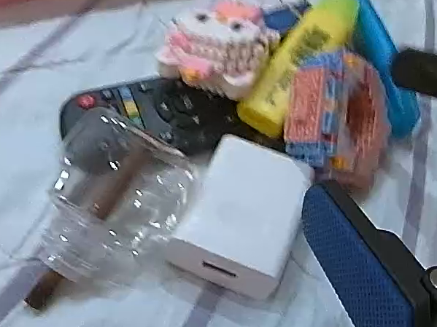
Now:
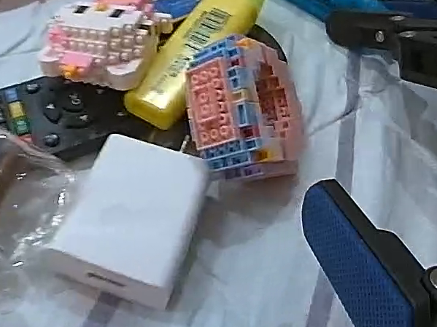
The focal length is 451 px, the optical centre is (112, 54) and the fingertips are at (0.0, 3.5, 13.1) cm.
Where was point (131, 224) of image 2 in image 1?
[244, 220]
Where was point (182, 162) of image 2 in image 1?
[292, 167]
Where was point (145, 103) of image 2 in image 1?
[255, 112]
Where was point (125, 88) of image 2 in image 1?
[237, 96]
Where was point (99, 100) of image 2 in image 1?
[208, 105]
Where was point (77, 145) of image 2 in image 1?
[187, 144]
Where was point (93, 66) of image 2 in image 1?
[212, 73]
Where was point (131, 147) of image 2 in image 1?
[245, 150]
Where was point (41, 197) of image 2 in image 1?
[152, 190]
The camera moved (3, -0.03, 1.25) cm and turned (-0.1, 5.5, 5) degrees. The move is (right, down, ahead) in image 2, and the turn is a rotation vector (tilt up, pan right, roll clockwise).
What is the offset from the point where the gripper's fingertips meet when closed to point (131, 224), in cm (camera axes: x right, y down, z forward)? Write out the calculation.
In image 1: (244, 220)
Lens distortion: too large to triangulate
Depth by eye ≈ 12.7 cm
Right of the camera ≈ 0.6 cm
Down from the camera ≈ 5.0 cm
From the fingertips = (right, down, depth) - fingertips = (0.6, 5.0, 12.7) - (0.0, 3.5, 13.1) = (0.6, 1.5, -0.4) cm
Between the fingers? maybe
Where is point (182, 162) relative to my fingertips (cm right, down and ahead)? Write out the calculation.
In image 1: (292, 167)
Lens distortion: too large to triangulate
Depth by eye ≈ 14.2 cm
Right of the camera = (x - centre x) × depth / focal length = (182 - 112) × 14.2 / 451 = 2.2 cm
Down from the camera = (y - centre y) × depth / focal length = (162 - 54) × 14.2 / 451 = 3.4 cm
From the fingertips = (right, down, depth) - fingertips = (2.2, 3.4, 14.2) - (0.0, 3.5, 13.1) = (2.2, -0.1, 1.1) cm
Between the fingers? maybe
